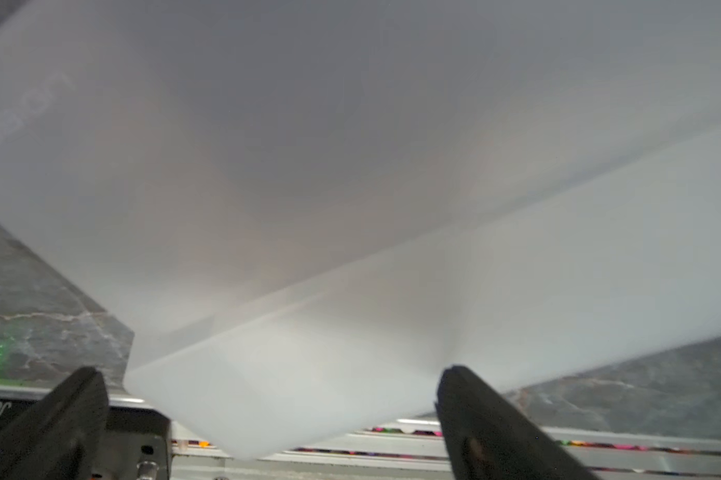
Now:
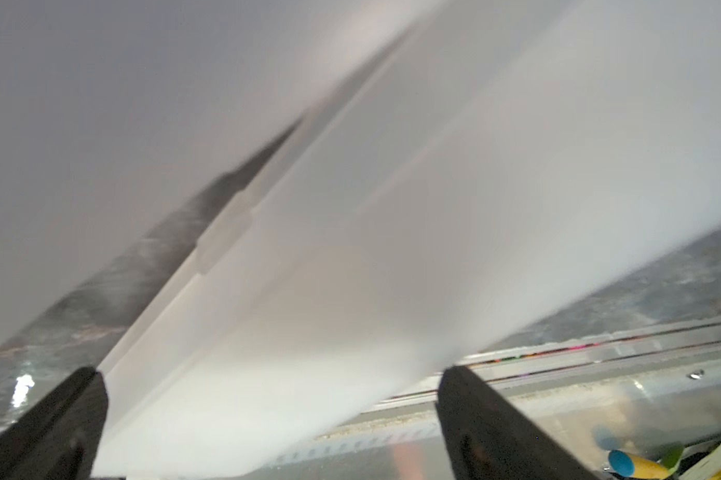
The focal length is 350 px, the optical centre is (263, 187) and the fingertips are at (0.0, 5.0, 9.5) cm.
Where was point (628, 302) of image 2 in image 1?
[688, 405]
